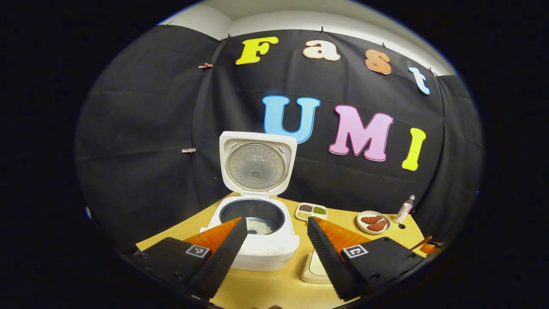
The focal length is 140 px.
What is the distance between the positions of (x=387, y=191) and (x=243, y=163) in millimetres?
789

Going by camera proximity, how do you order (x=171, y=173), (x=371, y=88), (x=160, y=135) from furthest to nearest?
1. (x=171, y=173)
2. (x=160, y=135)
3. (x=371, y=88)

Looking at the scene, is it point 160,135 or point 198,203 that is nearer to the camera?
point 160,135

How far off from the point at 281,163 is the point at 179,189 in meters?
0.777

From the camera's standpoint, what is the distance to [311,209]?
60.0 cm

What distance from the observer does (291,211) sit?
23.85 inches

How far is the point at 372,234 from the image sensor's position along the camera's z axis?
390mm

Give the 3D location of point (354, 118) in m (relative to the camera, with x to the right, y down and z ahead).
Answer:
(0.406, -0.230, 0.590)

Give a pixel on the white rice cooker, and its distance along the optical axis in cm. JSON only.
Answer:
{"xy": [257, 240], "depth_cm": 22.6}

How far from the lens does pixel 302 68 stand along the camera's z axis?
1.970 ft

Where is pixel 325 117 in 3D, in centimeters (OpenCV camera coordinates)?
(26.0, -23.3, 64.3)

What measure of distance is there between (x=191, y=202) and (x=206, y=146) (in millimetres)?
495

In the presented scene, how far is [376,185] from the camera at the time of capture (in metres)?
0.596

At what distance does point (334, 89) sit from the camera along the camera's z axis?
1.882ft

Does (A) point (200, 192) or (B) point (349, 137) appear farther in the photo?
(A) point (200, 192)

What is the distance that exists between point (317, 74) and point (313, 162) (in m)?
0.541

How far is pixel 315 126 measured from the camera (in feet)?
2.191

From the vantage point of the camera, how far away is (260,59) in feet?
2.168
